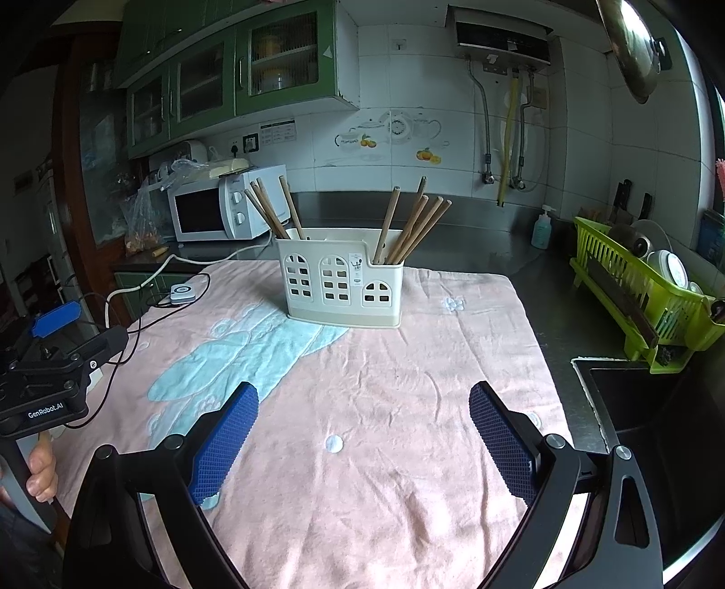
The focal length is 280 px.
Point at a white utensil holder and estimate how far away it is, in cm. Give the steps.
Pixel: (333, 285)
Edge pixels: (282, 276), (402, 278)
Size in the image = √((402 - 282)² + (278 - 276)²) = 120 px
Actual size ≈ 18.9 cm
Depth = focal length × actual size / size in the image = 280 × 18.9 / 120 = 44.1 cm
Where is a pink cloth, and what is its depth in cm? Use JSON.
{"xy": [413, 504], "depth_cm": 20.7}
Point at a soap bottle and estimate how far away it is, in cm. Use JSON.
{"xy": [542, 229], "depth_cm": 82.8}
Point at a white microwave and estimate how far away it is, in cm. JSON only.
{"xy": [207, 209], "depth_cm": 88.5}
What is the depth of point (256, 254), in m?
0.81
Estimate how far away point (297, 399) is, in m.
0.32
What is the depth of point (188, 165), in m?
0.85
